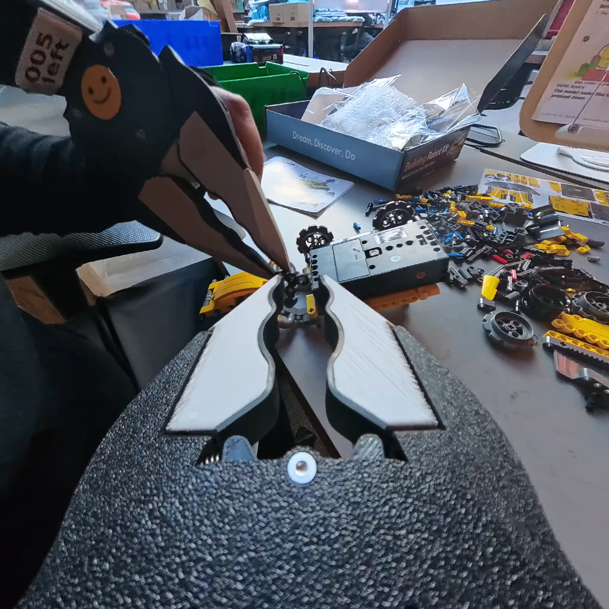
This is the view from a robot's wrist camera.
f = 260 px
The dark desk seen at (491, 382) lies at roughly 8 in from the camera.
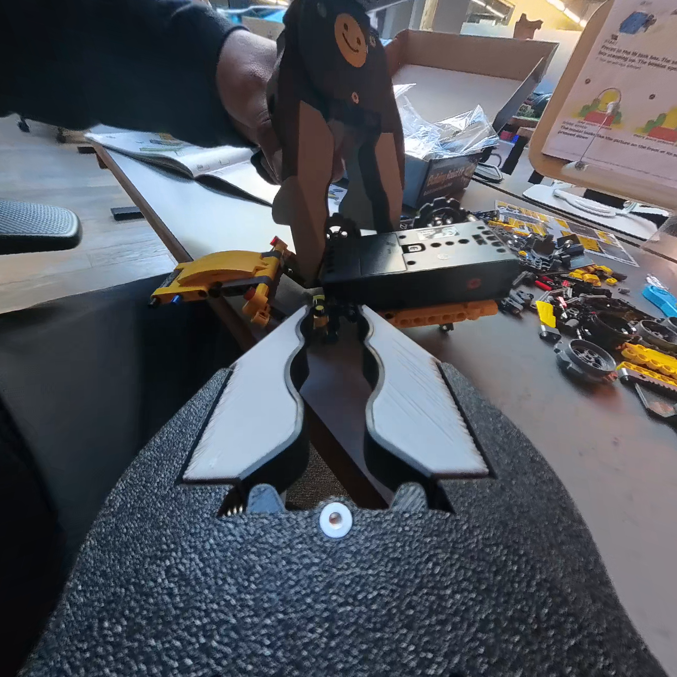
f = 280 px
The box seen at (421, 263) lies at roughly 6 in from the camera.
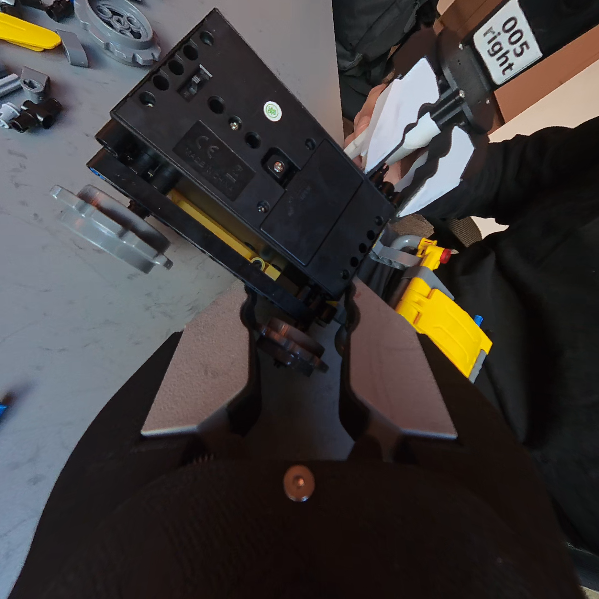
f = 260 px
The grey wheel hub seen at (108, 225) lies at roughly 3 in from the camera.
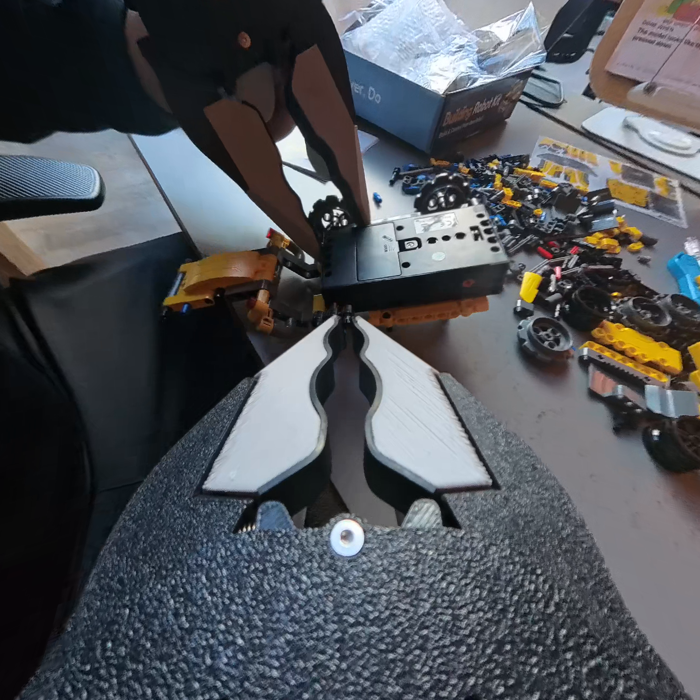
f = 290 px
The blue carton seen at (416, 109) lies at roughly 13 in from the camera.
